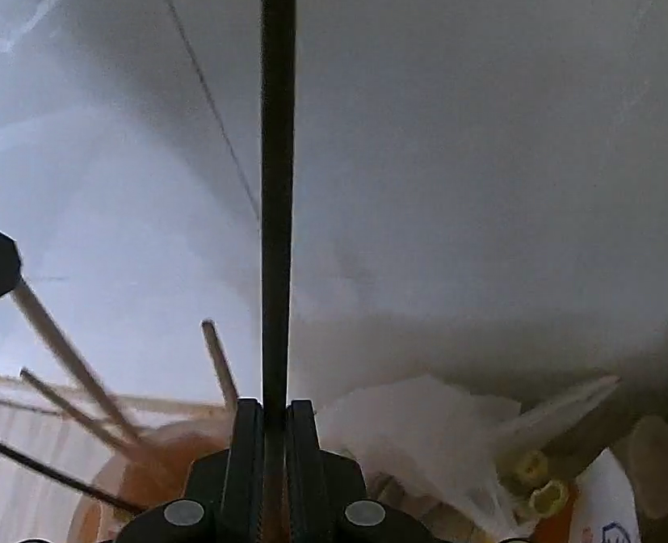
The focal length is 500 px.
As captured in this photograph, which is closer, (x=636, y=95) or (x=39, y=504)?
(x=636, y=95)

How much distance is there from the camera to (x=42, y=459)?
40.2cm

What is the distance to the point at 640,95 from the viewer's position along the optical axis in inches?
5.61

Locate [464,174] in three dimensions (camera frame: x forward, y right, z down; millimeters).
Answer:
(182, 49, -37)

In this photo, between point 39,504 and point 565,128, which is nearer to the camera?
point 565,128

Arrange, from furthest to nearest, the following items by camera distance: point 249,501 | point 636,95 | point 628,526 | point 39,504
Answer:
point 39,504
point 628,526
point 636,95
point 249,501

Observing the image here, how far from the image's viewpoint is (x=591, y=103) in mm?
150

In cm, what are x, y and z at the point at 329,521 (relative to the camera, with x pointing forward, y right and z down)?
(7.8, 0.0, 4.2)

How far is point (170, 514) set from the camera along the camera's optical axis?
74 millimetres

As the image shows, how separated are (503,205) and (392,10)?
0.294ft

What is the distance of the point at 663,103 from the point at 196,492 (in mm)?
185

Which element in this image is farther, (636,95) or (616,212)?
(616,212)

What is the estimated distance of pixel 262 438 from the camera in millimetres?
103

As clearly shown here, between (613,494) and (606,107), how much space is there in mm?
178

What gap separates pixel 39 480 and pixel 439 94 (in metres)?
0.470

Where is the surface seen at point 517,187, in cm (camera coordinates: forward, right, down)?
(18.3, 7.1, -3.2)

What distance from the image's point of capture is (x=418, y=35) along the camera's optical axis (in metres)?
0.142

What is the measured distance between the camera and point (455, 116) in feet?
0.535

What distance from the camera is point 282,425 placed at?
113mm

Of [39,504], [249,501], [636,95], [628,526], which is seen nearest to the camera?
[249,501]

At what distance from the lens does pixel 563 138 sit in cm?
16.3

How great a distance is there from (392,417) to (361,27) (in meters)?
0.178

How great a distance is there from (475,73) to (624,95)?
55mm
